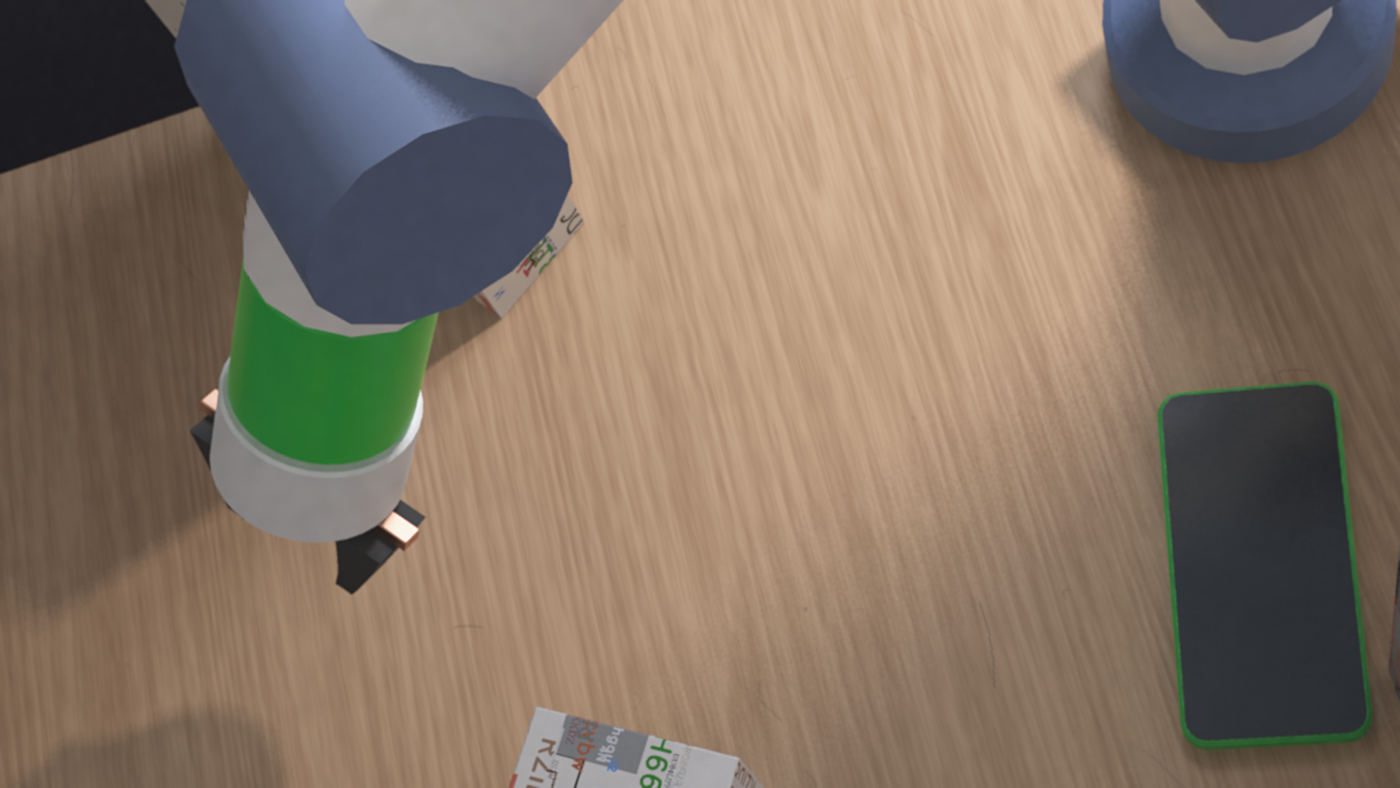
further back: the phone seen at (1262, 568) or the spot at (558, 83) = the spot at (558, 83)
the spot at (357, 560) distance from lens = 920 millimetres
depth order the spot at (295, 214) vs the spot at (1127, 59) - farther = the spot at (1127, 59)
the spot at (443, 582) camera depth = 1040 millimetres
sensor-to-spot at (547, 40) distance = 736 millimetres
